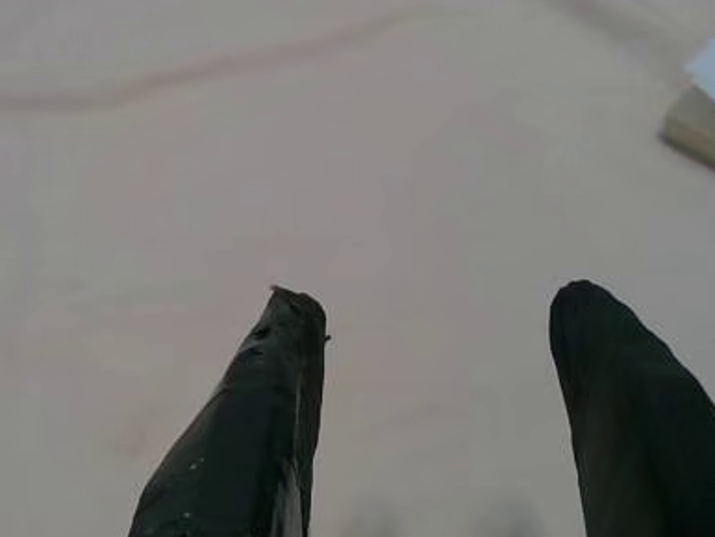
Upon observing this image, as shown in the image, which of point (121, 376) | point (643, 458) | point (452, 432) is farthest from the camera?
point (121, 376)

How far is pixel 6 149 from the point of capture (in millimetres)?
448

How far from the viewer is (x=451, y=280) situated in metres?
0.312

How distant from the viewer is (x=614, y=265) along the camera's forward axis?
0.298 metres

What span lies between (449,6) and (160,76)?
0.177 metres

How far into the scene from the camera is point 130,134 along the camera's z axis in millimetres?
428

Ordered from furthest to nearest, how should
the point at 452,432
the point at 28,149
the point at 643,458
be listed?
the point at 28,149 → the point at 452,432 → the point at 643,458

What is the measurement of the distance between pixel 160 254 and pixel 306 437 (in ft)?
0.953

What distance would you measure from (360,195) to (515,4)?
0.151 metres

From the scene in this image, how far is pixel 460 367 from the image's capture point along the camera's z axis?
287mm

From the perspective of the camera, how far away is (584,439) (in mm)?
90

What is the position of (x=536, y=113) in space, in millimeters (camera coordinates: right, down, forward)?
(85, -73, 357)

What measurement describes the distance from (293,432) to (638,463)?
0.033 meters

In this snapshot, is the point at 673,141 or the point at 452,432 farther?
the point at 673,141

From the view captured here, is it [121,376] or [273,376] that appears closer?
[273,376]

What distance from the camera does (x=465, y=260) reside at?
1.040ft

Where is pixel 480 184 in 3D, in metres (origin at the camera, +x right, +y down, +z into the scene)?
(0.055, -0.038, 0.340)

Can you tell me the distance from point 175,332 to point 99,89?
207mm

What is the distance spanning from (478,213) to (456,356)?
71 mm

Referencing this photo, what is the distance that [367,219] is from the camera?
345mm

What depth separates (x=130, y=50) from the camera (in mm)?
483

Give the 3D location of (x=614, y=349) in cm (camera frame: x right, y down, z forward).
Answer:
(3.0, 0.9, 8.8)

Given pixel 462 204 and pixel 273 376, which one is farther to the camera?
pixel 462 204
